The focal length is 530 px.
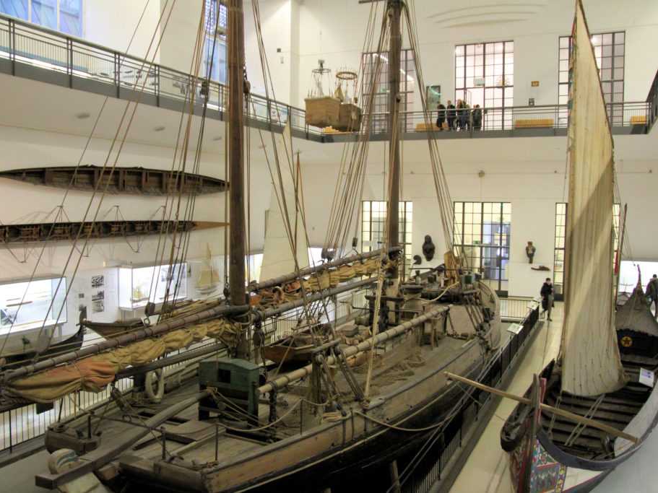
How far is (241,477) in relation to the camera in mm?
4543

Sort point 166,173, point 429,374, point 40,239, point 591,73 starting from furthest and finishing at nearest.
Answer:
1. point 166,173
2. point 40,239
3. point 429,374
4. point 591,73

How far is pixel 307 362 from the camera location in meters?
7.16

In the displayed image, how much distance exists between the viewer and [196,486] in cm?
434

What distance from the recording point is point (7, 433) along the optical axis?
23.0ft

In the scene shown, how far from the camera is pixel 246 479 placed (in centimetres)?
457

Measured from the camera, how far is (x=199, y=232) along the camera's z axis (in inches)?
542

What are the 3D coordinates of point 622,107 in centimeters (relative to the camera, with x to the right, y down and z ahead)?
(885, -421, 1599)

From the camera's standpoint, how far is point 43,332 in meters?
8.23

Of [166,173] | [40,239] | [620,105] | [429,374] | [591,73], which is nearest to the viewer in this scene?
[591,73]

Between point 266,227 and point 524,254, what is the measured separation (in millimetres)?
11621

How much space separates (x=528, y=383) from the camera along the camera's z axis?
378 inches

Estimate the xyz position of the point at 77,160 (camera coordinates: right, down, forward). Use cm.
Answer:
(-481, -164, 1025)

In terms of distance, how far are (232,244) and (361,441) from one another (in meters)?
2.52

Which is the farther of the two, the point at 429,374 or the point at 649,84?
the point at 649,84

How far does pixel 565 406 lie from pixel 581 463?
1597 mm

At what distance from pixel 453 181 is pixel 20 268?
1353 cm

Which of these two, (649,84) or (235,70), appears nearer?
(235,70)

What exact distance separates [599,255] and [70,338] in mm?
6974

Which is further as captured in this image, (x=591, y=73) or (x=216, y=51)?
(x=216, y=51)

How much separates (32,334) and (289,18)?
48.0 ft

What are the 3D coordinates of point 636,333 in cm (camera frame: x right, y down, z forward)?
(514, 145, 885)

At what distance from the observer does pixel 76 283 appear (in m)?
9.70
